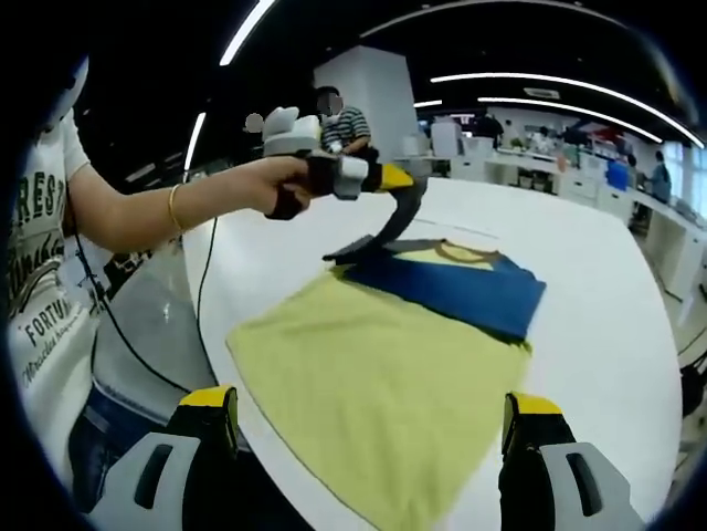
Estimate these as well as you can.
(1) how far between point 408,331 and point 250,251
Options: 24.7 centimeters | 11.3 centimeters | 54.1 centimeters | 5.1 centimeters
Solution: 54.1 centimeters
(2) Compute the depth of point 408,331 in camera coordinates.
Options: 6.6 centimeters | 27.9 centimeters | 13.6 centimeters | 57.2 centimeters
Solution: 27.9 centimeters
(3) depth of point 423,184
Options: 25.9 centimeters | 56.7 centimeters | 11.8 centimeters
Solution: 25.9 centimeters
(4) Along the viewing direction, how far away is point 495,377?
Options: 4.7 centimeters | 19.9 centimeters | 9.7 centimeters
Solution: 19.9 centimeters
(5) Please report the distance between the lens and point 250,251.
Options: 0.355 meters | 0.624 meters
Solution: 0.624 meters
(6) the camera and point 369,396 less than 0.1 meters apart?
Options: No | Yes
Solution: No
